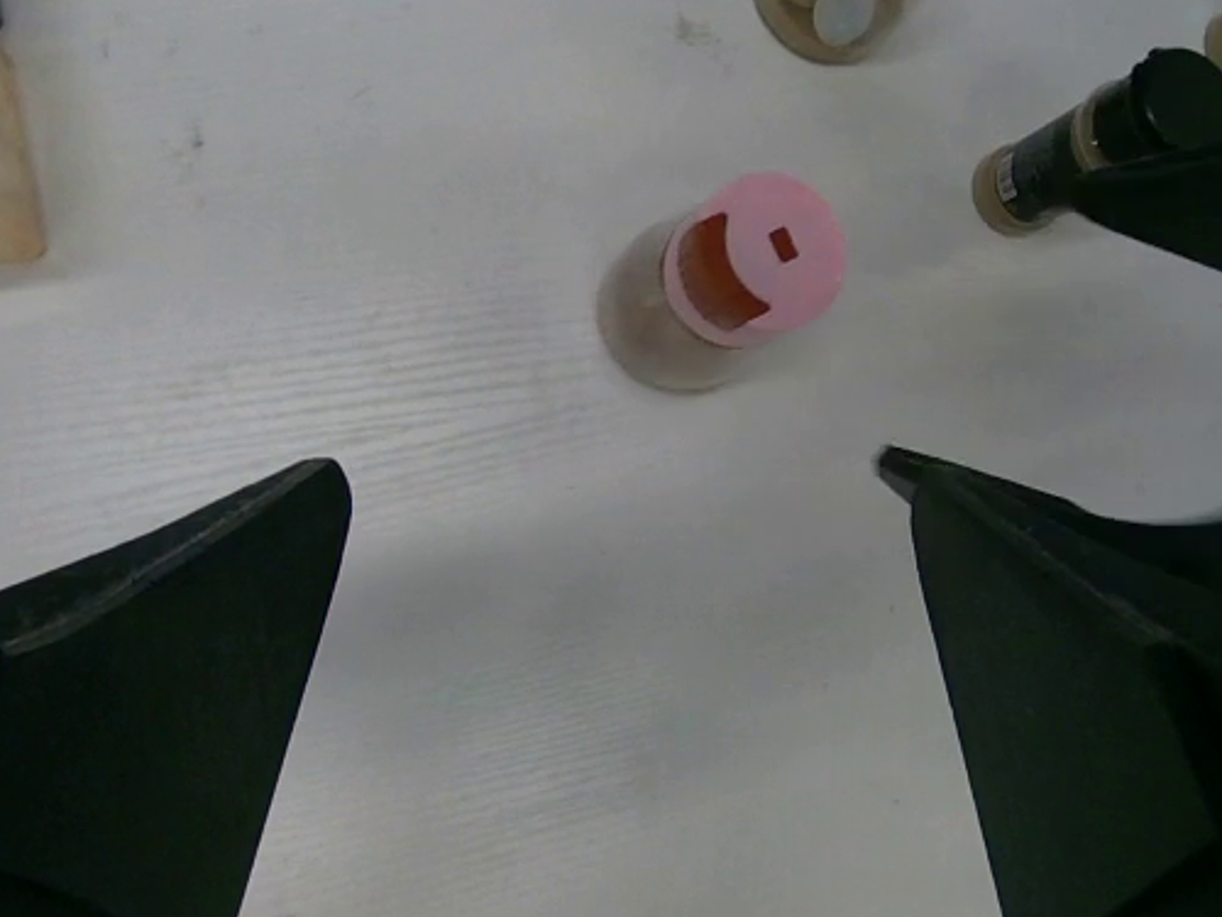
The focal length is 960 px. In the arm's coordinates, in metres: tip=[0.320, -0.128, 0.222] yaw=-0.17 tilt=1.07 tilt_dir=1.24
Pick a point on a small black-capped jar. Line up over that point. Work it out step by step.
Small black-capped jar: pixel (1171, 103)
Spot straight below the gripper: (498, 510)
Offset right in the picture: about 0.205 m
Offset up in the picture: about 0.131 m
Picture right, in the arm's axes = (cos(yaw), sin(yaw)) = (cos(-0.17), sin(-0.17)) = (0.986, -0.169)
Picture up, in the arm's axes = (-sin(yaw), cos(yaw)) = (0.169, 0.986)
Move = offset right * picture right + offset up * picture up = 0.205 * (0.986, -0.169) + 0.131 * (0.169, 0.986) = (0.224, 0.095) m
Target = tip + move = (0.320, -0.128) + (0.224, 0.095) = (0.544, -0.033) m
Length of the move = sqrt(0.224^2 + 0.095^2) = 0.243 m
Already lined up (within 0.02 m)? 0.243 >= 0.02, so no
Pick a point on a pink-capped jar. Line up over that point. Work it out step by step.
Pink-capped jar: pixel (731, 275)
Spot straight below the gripper: (498, 510)
Offset right in the picture: about 0.052 m
Offset up in the picture: about 0.063 m
Picture right, in the arm's axes = (cos(yaw), sin(yaw)) = (cos(-0.17), sin(-0.17)) = (0.986, -0.169)
Picture up, in the arm's axes = (-sin(yaw), cos(yaw)) = (0.169, 0.986)
Move = offset right * picture right + offset up * picture up = 0.052 * (0.986, -0.169) + 0.063 * (0.169, 0.986) = (0.062, 0.053) m
Target = tip + move = (0.320, -0.128) + (0.062, 0.053) = (0.382, -0.075) m
Length of the move = sqrt(0.062^2 + 0.053^2) = 0.082 m
Already lined up (within 0.02 m)? 0.082 >= 0.02, so no
